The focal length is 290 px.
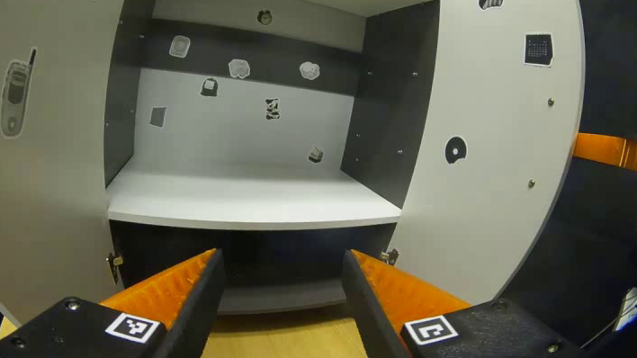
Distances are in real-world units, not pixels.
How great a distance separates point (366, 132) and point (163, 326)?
0.57 m

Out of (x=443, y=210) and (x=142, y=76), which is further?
(x=142, y=76)

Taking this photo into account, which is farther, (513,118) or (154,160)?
(154,160)

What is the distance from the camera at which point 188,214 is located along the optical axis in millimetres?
331

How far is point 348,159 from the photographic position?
65.8 centimetres

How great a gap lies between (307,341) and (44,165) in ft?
1.69

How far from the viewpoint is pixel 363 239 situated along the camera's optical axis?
569 mm

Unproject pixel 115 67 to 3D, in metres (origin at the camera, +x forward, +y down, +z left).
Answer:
(0.284, -0.158, 0.269)

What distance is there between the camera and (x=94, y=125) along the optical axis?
0.731ft

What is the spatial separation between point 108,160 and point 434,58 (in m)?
0.53

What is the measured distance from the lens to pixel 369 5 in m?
0.49

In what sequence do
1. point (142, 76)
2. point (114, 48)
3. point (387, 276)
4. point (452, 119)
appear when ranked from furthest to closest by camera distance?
point (142, 76) → point (452, 119) → point (114, 48) → point (387, 276)

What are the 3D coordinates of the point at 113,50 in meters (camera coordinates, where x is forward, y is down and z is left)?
(0.256, -0.171, 0.254)

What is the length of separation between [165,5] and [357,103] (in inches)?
19.14

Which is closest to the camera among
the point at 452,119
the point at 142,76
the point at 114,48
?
the point at 114,48

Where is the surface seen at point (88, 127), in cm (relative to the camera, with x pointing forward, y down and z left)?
(20.9, -4.6, 22.0)

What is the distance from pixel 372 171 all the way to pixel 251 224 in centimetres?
29.9

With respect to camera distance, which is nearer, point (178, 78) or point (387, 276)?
point (387, 276)

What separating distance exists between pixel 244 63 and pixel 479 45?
0.44 meters

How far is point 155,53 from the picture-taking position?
0.45 m

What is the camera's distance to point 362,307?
0.366 feet

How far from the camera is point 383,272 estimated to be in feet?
0.42

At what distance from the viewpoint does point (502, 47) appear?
285 mm
